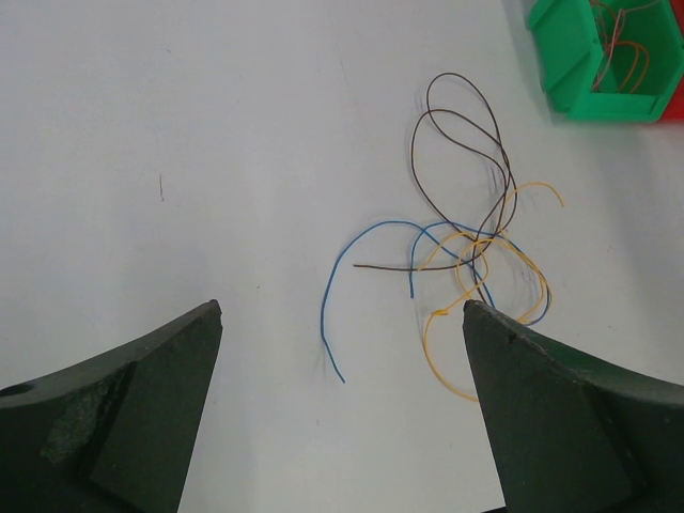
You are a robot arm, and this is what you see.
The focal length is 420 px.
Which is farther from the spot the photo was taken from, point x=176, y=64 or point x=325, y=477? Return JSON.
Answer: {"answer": "point x=176, y=64"}
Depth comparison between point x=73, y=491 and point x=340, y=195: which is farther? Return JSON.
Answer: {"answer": "point x=340, y=195"}
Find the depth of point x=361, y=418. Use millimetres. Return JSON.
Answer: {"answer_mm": 354}
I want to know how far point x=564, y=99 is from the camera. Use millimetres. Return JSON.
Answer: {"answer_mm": 459}
